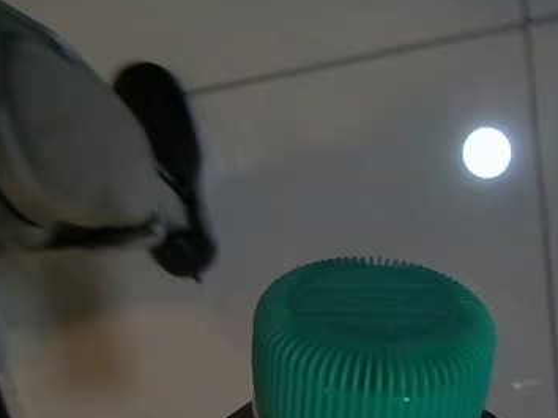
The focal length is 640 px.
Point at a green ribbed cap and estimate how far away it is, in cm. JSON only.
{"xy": [371, 355], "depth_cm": 6.5}
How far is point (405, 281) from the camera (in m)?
0.076
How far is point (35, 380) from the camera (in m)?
0.646
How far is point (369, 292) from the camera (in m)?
0.072
